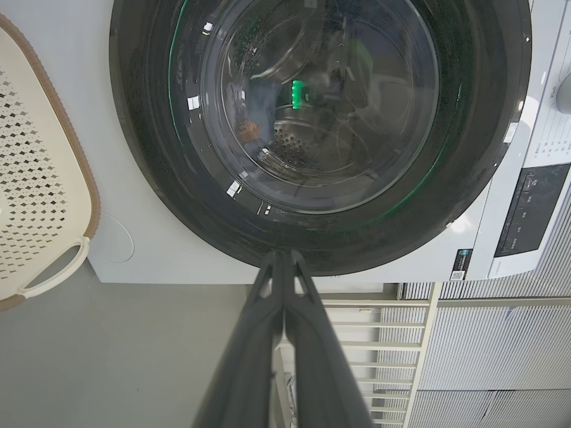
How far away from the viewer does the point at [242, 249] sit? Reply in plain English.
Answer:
The camera is separated from the point at [242, 249] by 422 mm.
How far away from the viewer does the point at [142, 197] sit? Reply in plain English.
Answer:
The point at [142, 197] has a depth from the camera of 441 mm.
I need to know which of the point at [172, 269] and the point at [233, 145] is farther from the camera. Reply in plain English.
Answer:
Between the point at [172, 269] and the point at [233, 145], the one lying at greater depth is the point at [172, 269].
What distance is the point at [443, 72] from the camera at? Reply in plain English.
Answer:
The distance between the lens and the point at [443, 72] is 318 mm.
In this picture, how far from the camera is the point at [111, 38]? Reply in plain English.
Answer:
The estimated depth of the point at [111, 38] from the camera is 303 mm.
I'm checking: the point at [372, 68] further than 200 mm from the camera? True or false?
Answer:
true
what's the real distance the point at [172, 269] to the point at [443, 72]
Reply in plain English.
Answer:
The vector from the point at [172, 269] to the point at [443, 72] has a length of 498 mm.
